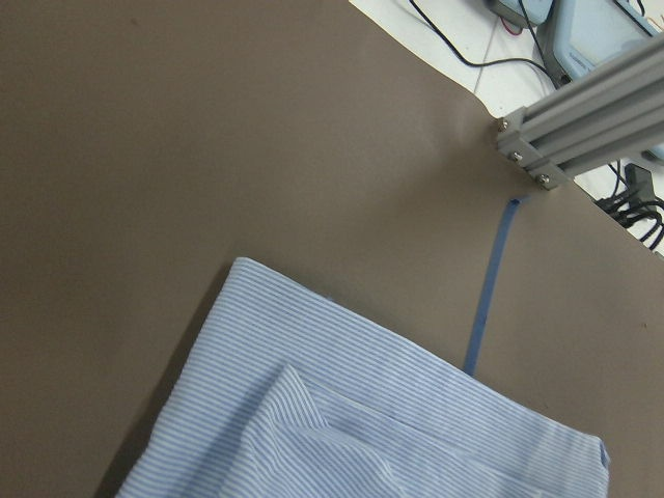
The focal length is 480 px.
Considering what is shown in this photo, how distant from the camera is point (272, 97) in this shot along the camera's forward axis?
0.289m

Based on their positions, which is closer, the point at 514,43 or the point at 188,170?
the point at 188,170

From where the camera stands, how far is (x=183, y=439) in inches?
8.65

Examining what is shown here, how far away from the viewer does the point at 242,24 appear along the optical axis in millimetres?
290

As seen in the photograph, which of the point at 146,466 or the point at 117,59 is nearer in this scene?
the point at 146,466

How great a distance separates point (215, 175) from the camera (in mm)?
259

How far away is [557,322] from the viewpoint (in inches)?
14.57

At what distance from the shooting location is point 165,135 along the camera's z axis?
25.1 cm

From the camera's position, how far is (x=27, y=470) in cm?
19.2

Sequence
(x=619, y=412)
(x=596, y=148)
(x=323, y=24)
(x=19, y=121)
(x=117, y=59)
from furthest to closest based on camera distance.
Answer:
(x=619, y=412) → (x=596, y=148) → (x=323, y=24) → (x=117, y=59) → (x=19, y=121)

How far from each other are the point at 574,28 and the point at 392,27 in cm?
29.1

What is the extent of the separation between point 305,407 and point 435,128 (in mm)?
217

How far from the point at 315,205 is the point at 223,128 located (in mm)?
68

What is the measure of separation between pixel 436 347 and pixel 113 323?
0.621 ft

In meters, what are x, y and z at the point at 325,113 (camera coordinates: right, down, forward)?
(-0.005, -0.087, 0.305)

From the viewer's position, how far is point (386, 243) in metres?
0.306

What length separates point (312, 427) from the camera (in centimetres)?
24.9

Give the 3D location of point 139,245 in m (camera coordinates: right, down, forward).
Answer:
(-0.093, -0.003, 0.232)

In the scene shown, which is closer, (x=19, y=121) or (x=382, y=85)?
(x=19, y=121)

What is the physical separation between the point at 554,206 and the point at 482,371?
164 millimetres

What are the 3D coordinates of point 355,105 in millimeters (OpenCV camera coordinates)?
(15, -97, 319)

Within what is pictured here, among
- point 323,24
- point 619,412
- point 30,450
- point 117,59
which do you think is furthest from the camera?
point 619,412

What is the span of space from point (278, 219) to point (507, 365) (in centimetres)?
19.0
